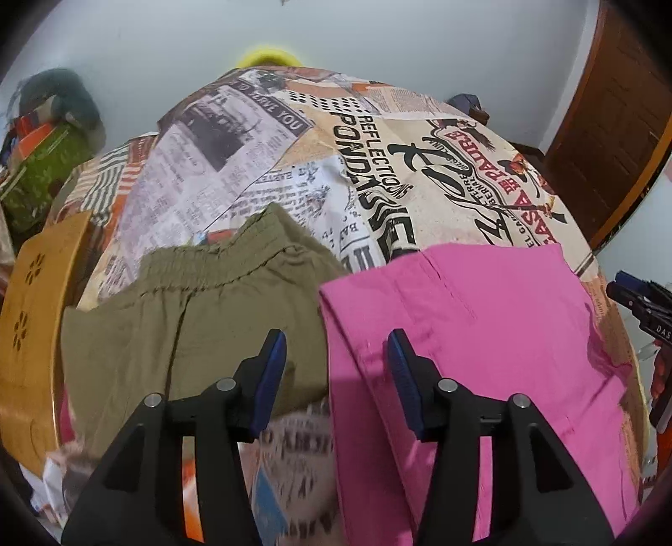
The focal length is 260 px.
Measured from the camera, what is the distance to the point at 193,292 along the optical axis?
0.220m

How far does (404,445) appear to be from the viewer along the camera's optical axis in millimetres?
100

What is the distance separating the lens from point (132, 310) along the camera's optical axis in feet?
0.661

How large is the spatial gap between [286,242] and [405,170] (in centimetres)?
20.0

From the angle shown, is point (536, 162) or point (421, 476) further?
point (536, 162)

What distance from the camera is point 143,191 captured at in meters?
0.283

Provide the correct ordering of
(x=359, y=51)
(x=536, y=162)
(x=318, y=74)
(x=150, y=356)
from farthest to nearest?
(x=536, y=162)
(x=359, y=51)
(x=318, y=74)
(x=150, y=356)

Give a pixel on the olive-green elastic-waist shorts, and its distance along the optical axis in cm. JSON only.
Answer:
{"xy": [189, 319], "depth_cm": 20.7}

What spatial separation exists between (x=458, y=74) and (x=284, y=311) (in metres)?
1.564

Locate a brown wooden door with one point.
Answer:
(609,139)

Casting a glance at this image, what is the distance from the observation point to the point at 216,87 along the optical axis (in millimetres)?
335

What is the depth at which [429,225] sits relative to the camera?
0.210 meters

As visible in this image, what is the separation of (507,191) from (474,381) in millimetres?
289

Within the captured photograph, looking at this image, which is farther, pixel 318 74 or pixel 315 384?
pixel 318 74

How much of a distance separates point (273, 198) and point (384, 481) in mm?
296

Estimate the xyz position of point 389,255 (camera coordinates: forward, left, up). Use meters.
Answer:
(0.198, -0.040, 0.012)

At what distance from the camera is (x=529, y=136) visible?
145.3 centimetres

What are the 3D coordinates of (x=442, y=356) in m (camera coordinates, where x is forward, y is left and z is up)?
(0.137, -0.062, -0.050)

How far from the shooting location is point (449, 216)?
0.756 feet
